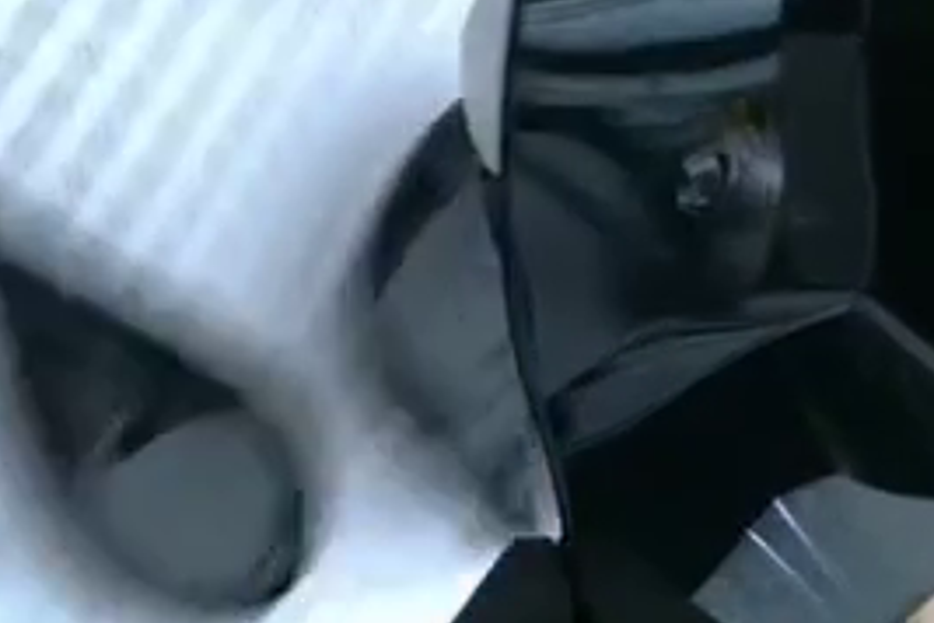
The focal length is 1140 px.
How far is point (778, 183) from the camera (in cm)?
13.2
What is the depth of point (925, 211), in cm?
13.3
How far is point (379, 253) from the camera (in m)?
0.234
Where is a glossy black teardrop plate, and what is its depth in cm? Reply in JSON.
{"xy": [166, 463], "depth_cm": 21.3}
